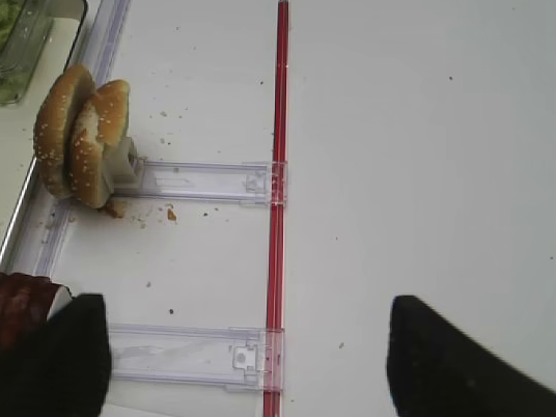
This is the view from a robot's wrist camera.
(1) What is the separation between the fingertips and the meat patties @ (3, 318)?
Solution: around 204 mm
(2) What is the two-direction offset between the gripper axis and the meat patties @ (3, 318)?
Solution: left: 130 mm, down: 88 mm
